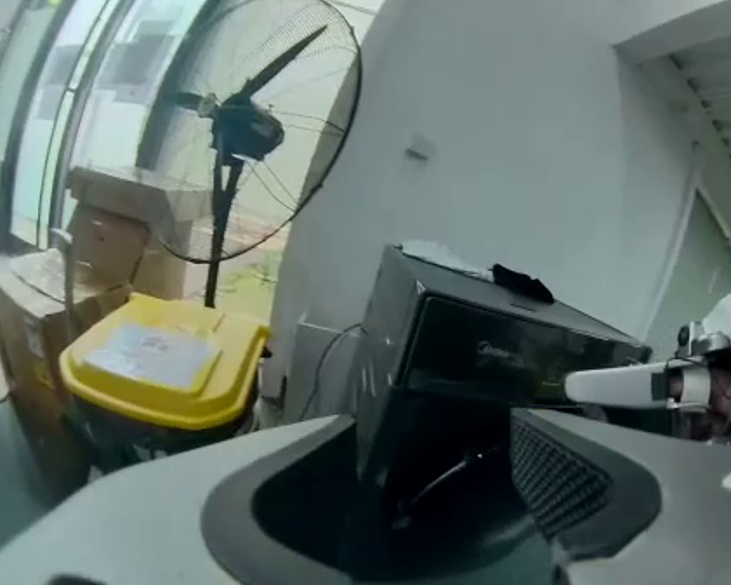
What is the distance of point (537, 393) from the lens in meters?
0.33

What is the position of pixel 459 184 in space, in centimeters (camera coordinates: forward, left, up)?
(97.9, -37.1, 44.9)

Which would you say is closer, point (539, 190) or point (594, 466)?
point (594, 466)

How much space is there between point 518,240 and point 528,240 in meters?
0.06

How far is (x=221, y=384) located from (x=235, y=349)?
120mm

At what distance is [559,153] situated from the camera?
0.93 metres

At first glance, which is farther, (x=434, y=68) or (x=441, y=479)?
(x=434, y=68)

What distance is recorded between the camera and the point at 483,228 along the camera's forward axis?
1029mm

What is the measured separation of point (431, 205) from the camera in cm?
100.1

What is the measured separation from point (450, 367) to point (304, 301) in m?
0.86

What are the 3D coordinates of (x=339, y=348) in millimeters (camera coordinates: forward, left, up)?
(932, 95, -195)

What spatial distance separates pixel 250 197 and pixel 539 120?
4.432 ft

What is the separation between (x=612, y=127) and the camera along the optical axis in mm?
863

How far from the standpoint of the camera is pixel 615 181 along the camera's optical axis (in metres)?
0.95

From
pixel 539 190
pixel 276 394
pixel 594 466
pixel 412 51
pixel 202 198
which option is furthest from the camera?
pixel 276 394

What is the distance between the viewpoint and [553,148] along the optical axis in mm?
920

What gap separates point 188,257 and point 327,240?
19.47 inches

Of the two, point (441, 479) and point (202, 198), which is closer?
point (441, 479)

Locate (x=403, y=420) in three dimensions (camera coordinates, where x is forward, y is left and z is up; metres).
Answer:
(0.339, -0.047, -0.178)

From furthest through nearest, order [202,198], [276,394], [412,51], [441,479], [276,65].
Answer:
1. [276,394]
2. [412,51]
3. [202,198]
4. [276,65]
5. [441,479]

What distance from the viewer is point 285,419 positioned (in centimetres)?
103.8

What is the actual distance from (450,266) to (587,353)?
1.164 feet

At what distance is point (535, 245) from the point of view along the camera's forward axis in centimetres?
105.6
